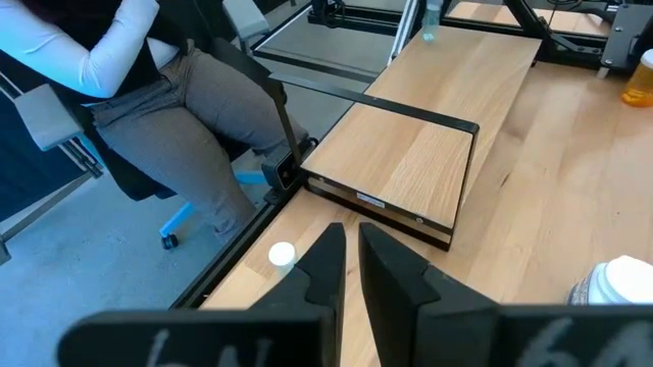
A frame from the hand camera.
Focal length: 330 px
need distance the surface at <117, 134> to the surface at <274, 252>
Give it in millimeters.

473mm

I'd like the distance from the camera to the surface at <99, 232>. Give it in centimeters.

146.9cm

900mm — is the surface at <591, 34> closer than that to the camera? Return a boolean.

True

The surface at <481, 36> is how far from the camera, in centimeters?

57.3cm

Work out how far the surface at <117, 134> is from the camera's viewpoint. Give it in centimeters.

61.6cm

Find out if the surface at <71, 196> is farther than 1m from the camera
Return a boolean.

True

